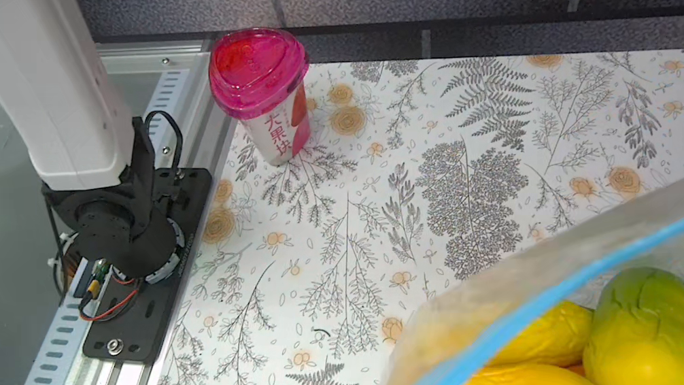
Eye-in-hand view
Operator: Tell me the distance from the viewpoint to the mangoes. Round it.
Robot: 26 centimeters
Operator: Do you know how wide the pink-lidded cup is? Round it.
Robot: 9 centimeters
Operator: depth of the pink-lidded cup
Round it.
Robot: 41 centimeters
